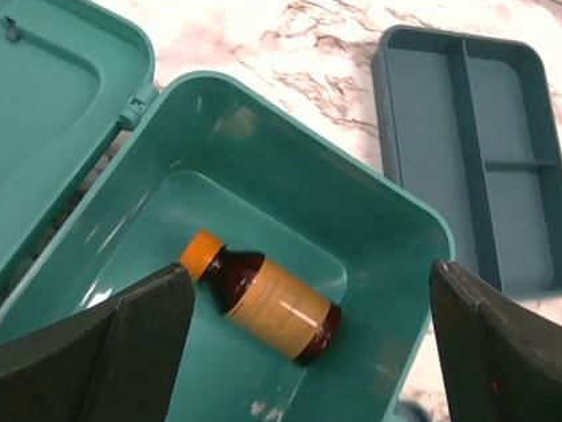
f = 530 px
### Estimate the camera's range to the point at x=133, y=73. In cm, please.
24.7 cm.

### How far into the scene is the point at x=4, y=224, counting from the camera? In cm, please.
21.9 cm.

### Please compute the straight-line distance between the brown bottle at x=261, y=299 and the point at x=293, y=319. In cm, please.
2.2 cm.

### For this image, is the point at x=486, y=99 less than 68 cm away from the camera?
Yes.

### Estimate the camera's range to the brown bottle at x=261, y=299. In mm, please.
300 mm.

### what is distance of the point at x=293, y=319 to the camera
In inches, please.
11.9 in.

